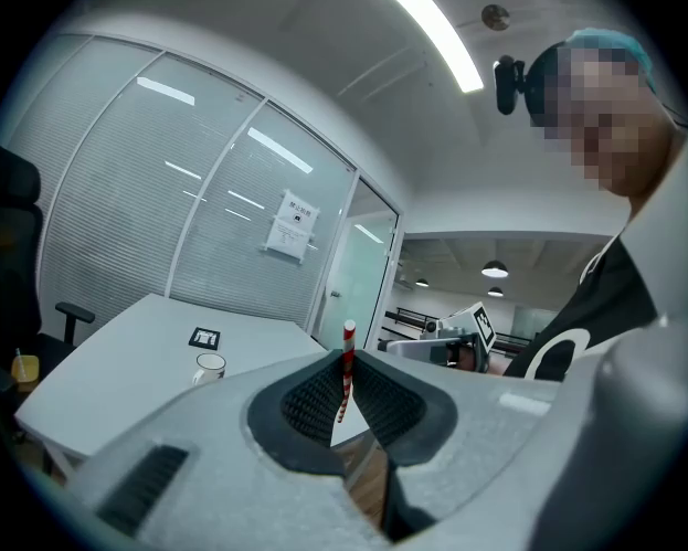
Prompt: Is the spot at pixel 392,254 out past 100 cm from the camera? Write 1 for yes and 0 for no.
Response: 1

